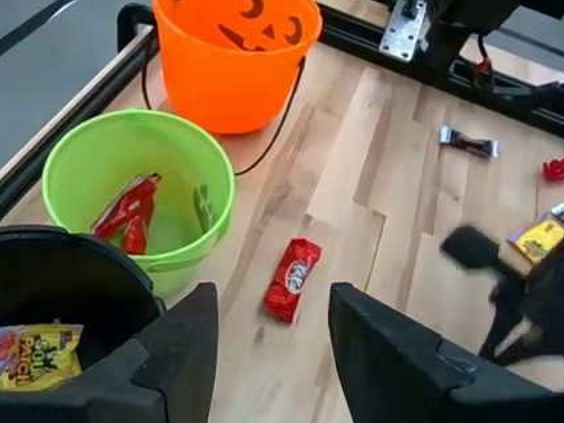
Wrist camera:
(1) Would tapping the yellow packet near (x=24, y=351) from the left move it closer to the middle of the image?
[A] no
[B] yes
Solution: B
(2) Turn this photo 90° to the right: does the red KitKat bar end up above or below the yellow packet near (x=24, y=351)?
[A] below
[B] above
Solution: A
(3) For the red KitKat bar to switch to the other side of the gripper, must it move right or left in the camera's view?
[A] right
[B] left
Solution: B
